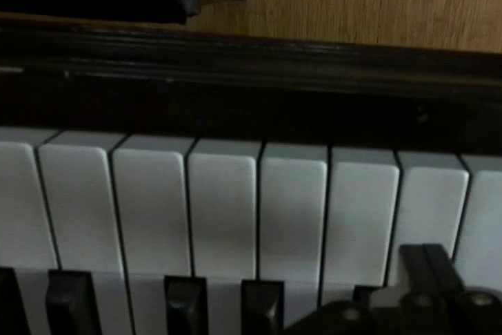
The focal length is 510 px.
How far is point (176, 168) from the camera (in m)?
0.167
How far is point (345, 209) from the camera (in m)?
0.174
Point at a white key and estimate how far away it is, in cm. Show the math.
Location: (293, 163)
Edges: (259, 233), (322, 237)
Size in the image = sqrt((322 - 259)^2 + (237 - 233)^2) = 63 px
Physical size ≈ 2.2 cm
Depth = focal length * physical size / size in the image = 510 * 2.2 / 63 = 17.8 cm
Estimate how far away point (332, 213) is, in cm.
17.4
